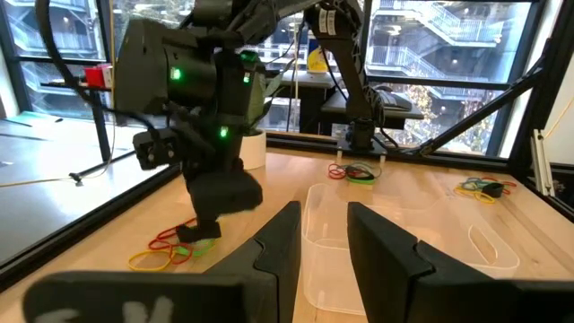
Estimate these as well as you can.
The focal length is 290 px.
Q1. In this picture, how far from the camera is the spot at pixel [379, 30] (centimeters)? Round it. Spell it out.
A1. Two hundred sixty-five centimetres

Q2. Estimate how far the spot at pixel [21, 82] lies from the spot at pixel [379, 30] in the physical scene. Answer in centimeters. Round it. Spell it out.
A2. Four hundred twenty centimetres

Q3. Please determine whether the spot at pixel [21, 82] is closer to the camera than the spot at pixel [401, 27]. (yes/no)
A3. No

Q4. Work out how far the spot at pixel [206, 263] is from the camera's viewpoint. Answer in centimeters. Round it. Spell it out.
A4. Thirty-five centimetres

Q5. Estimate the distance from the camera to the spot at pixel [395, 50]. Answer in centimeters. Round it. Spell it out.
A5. Two hundred seventy centimetres

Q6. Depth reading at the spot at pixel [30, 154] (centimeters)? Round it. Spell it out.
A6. Two hundred eighty-nine centimetres

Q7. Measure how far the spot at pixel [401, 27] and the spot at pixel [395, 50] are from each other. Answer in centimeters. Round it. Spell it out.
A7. Twenty centimetres

